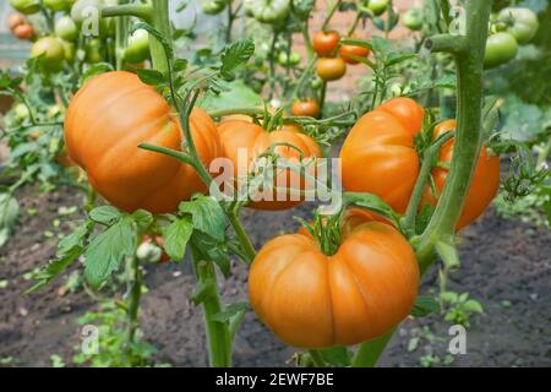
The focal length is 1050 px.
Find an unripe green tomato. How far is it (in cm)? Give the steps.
Pixel: (521, 23)
Edges: (503, 9), (534, 34)
Apparent size = sqrt((534 - 503)^2 + (34 - 9)^2) = 40 px
Real size: about 4.5 cm
Distance from the camera = focal length * real size / apparent size = 1050 * 4.5 / 40 = 118.1 cm
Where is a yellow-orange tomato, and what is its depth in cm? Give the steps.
Pixel: (334, 286)
Edges: (250, 299), (418, 273)
Apparent size = sqrt((418 - 250)^2 + (299 - 273)^2) = 170 px
Real size: about 10.9 cm
Distance from the camera = focal length * real size / apparent size = 1050 * 10.9 / 170 = 67.3 cm
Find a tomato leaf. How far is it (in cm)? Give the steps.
Pixel: (108, 251)
Edges: (88, 282), (131, 219)
Apparent size = sqrt((131 - 88)^2 + (282 - 219)^2) = 76 px
Real size: about 5.0 cm
Distance from the camera = focal length * real size / apparent size = 1050 * 5.0 / 76 = 69.1 cm
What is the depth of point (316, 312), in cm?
67.2
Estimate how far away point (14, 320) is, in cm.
152.3
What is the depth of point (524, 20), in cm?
117.7
